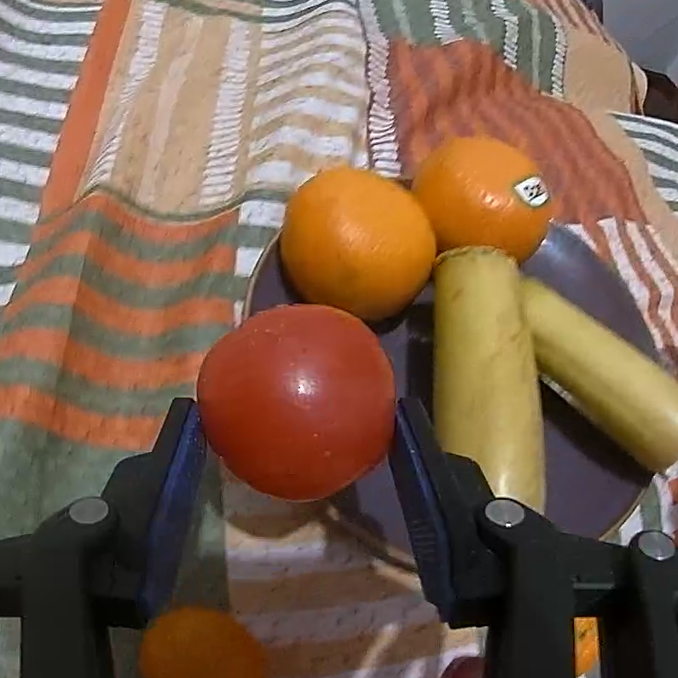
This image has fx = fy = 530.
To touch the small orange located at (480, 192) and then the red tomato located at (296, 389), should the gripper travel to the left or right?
left
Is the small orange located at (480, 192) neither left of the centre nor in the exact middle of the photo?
yes
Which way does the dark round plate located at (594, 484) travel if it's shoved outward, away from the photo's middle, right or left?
right
